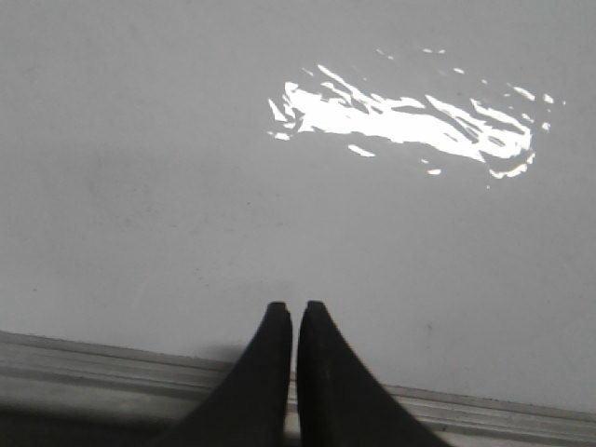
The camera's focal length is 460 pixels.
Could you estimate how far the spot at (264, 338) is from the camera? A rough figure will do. 4 in
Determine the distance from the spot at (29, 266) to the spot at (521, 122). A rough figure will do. 7 in
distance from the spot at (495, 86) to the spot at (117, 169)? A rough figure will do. 6 in
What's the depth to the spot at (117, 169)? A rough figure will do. 6 in
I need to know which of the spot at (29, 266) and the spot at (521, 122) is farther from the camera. the spot at (521, 122)
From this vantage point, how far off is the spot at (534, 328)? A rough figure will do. 6 in
